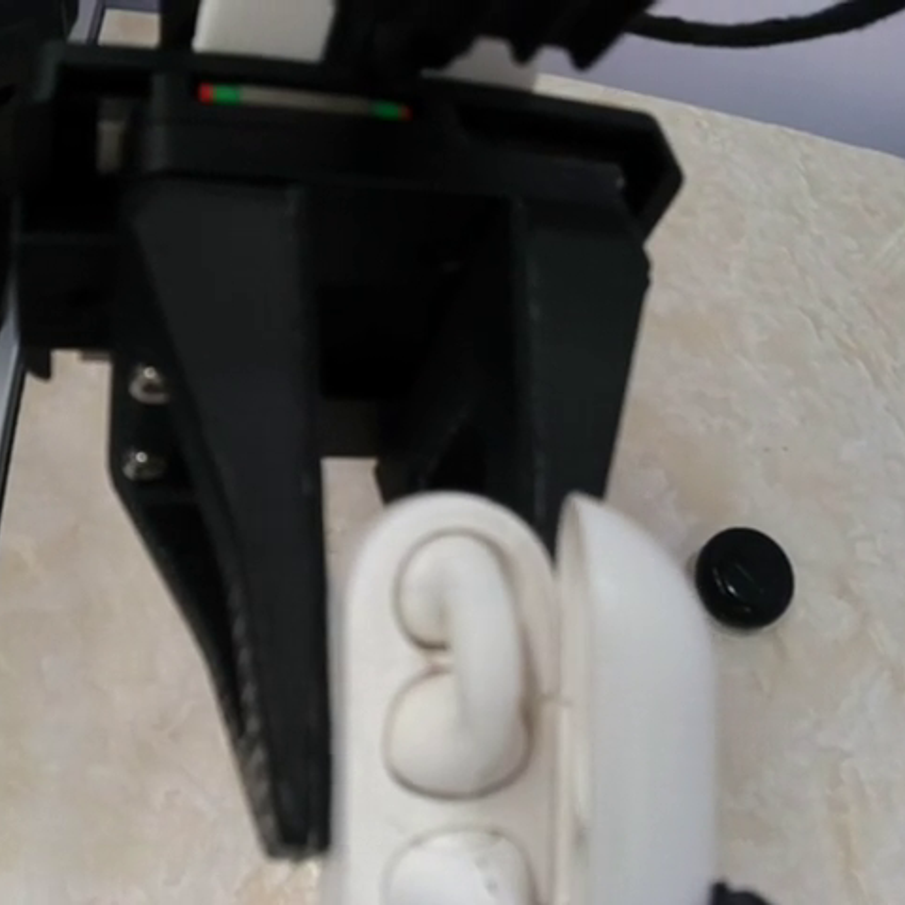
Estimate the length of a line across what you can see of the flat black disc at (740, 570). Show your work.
Real size ~ 4.8 cm
Opposite edges: (721, 531), (767, 624)
Apparent size = sqrt((767 - 721)**2 + (624 - 531)**2) = 104 px
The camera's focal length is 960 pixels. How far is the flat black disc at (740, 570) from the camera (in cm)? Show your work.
Depth = focal length * real size / apparent size = 960 * 4.8 / 104 = 44.3 cm
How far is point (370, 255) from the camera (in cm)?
12.8
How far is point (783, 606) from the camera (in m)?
0.419
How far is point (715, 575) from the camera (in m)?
0.421
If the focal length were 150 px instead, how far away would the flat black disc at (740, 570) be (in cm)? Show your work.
Depth = focal length * real size / apparent size = 150 * 4.8 / 104 = 6.9 cm
